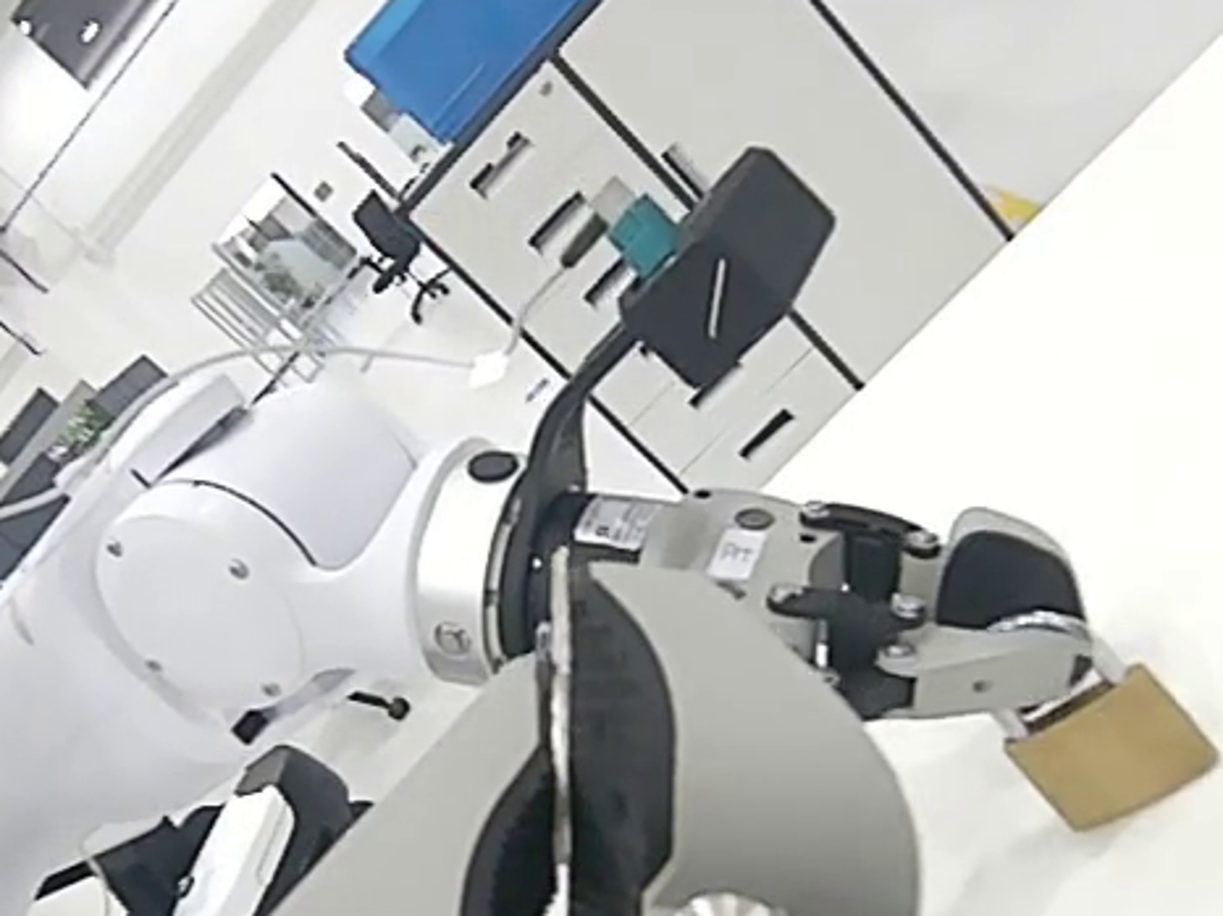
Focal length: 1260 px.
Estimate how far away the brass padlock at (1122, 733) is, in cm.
33.9
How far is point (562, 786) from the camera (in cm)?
11.7
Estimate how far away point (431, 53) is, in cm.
207.5
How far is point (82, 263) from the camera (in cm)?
601.2
